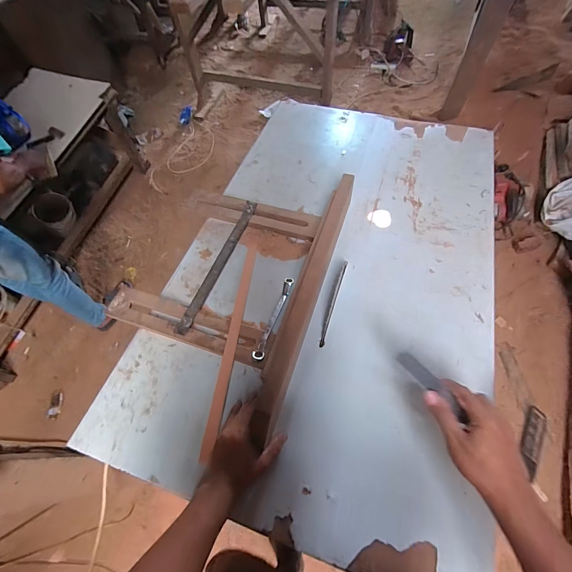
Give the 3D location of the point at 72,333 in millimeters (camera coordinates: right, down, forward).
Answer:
(-1104, 245, 1617)

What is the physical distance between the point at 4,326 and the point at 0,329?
2.3 centimetres

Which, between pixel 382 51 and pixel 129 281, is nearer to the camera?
pixel 129 281

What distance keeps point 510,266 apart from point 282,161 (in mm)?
1361

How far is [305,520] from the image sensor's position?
19.75 inches

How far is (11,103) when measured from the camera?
4.851 feet

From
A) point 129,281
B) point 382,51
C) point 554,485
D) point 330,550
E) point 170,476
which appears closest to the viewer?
point 330,550

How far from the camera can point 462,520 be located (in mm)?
489

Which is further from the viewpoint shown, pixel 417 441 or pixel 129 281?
pixel 129 281

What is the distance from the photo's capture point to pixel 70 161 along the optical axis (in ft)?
5.476

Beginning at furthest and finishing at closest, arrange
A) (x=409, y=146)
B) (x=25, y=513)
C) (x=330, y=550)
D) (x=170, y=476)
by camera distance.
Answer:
(x=409, y=146)
(x=25, y=513)
(x=170, y=476)
(x=330, y=550)

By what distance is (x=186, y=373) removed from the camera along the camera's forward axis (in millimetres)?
643

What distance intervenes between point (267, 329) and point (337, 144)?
0.657 meters

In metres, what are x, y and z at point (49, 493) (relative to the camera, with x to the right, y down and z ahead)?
(-0.480, 0.420, 0.633)

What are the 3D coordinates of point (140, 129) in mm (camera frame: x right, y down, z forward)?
(-970, -1049, 2089)

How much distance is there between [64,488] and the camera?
0.663m

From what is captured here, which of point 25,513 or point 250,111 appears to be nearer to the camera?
point 25,513

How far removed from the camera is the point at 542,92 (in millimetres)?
1645

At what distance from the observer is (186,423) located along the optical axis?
1.943 ft

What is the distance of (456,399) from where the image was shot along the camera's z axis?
44.7cm

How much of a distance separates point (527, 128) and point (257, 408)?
2.067 m

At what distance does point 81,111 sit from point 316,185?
130.1 cm

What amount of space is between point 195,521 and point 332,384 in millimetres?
310
